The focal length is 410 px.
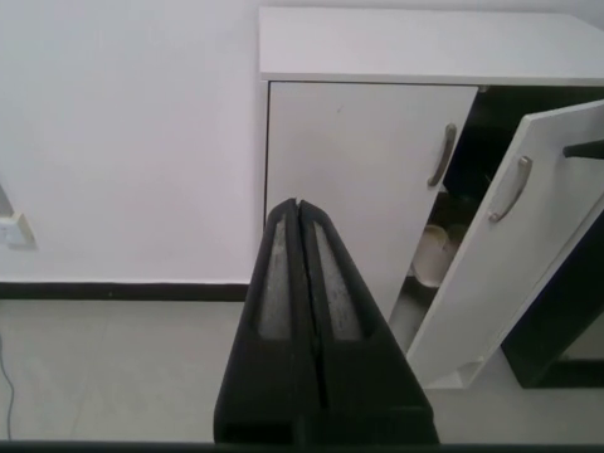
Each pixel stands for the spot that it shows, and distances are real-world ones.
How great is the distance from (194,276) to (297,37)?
70.2 centimetres

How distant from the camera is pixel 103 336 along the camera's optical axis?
1014 mm

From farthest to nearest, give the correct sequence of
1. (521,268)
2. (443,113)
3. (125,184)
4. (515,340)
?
(515,340)
(125,184)
(521,268)
(443,113)

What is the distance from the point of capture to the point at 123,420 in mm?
886

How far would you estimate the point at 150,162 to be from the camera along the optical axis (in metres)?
0.820

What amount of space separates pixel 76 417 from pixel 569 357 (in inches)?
42.80

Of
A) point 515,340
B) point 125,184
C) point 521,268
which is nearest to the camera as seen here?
point 521,268

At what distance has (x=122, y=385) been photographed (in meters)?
0.936

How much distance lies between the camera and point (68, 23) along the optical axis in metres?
0.635

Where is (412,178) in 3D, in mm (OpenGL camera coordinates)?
(143, 64, -564)

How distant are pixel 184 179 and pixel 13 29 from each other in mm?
381

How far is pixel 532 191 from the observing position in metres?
0.543

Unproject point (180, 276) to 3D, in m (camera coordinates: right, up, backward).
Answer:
(-0.317, -0.129, -1.055)

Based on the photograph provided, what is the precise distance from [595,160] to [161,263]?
2.866 feet

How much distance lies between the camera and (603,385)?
3.562 feet

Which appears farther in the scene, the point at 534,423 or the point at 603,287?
the point at 534,423

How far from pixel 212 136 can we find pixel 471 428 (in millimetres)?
865

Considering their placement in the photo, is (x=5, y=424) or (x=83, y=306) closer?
(x=5, y=424)

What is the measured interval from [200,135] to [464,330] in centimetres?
60.7

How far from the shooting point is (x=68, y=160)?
798mm

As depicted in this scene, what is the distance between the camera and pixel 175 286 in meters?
1.070

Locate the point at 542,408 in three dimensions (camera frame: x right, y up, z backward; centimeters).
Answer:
(56.7, -43.1, -102.9)
